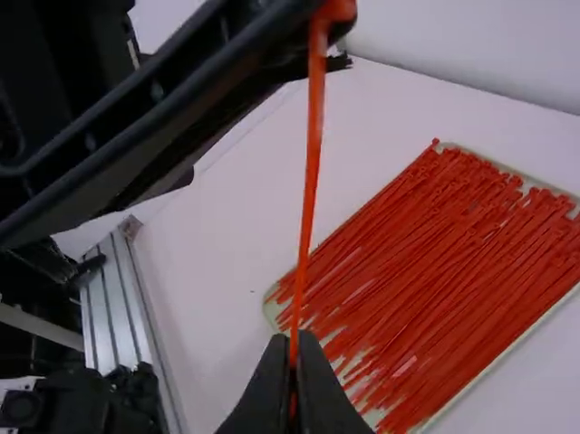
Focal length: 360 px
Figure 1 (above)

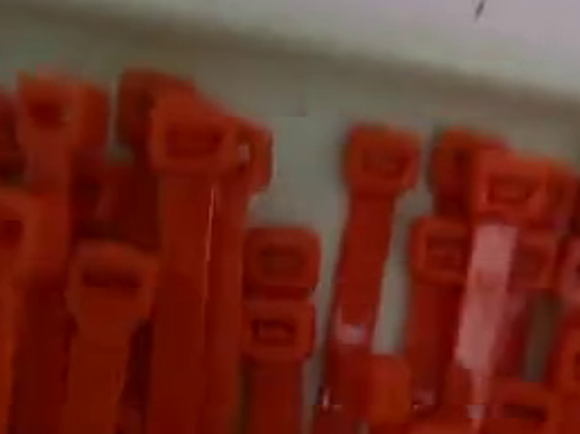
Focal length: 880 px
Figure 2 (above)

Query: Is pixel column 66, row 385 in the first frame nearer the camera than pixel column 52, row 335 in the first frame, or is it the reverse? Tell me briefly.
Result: The nearer one is pixel column 66, row 385 in the first frame.
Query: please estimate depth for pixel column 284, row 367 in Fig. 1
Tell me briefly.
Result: Estimated at 0.072 metres.
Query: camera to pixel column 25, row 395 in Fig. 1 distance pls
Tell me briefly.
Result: Around 0.323 metres.
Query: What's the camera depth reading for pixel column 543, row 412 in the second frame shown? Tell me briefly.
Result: It's 0.107 metres away.
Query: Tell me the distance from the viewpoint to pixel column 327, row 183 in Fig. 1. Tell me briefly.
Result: About 0.611 metres from the camera.
